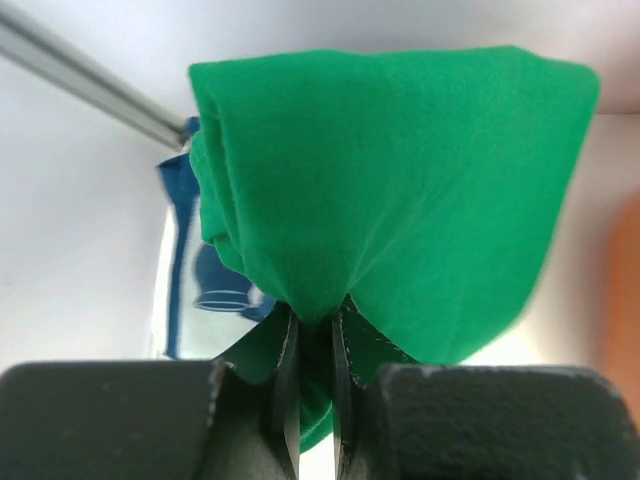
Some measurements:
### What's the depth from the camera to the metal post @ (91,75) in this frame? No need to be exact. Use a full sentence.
Relative to the camera, the metal post @ (91,75) sits at a depth of 35 cm.

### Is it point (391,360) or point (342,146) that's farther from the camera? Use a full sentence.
From the camera's viewpoint, the farther of point (391,360) and point (342,146) is point (342,146).

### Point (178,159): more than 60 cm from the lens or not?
no

